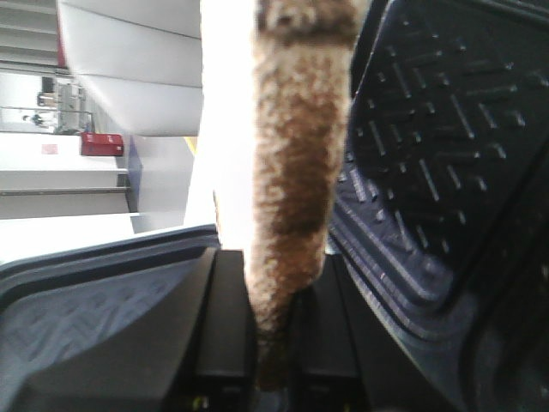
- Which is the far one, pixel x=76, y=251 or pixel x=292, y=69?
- pixel x=76, y=251
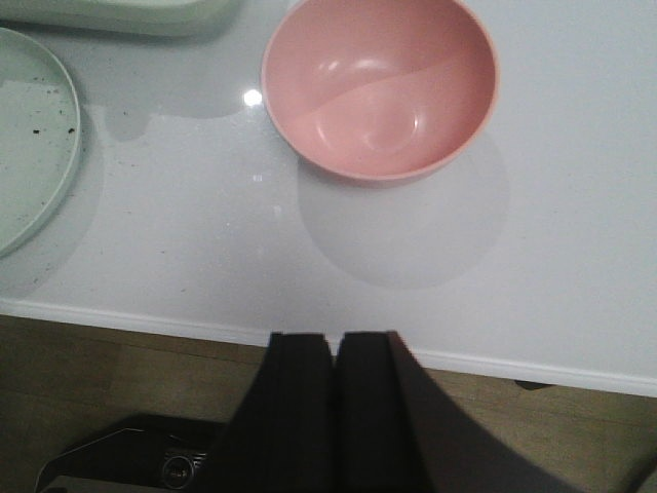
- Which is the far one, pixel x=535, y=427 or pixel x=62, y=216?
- pixel x=535, y=427
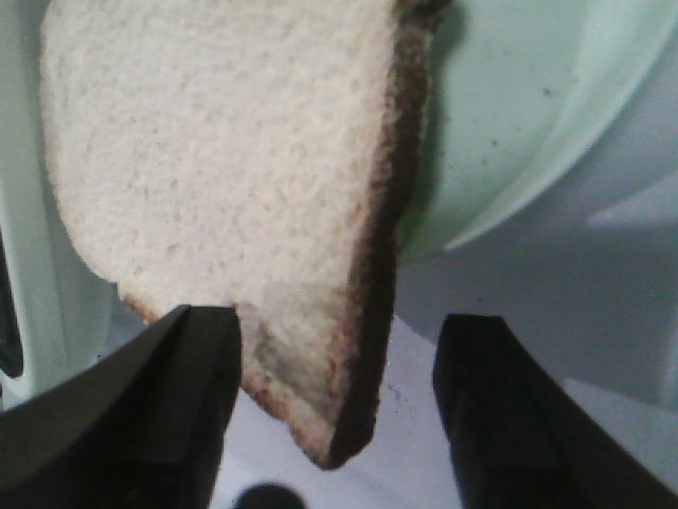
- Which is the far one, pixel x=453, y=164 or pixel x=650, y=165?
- pixel x=453, y=164
